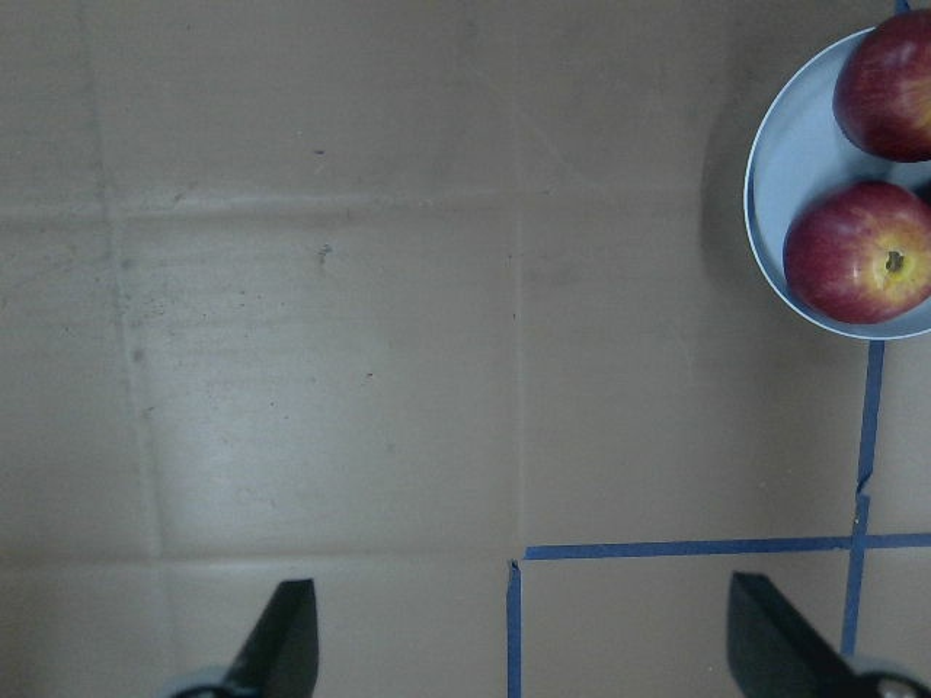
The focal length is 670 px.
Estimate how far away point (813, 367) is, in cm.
43.7
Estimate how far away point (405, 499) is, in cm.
45.3
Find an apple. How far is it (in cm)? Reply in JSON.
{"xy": [858, 246], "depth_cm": 35.5}
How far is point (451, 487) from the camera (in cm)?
45.1
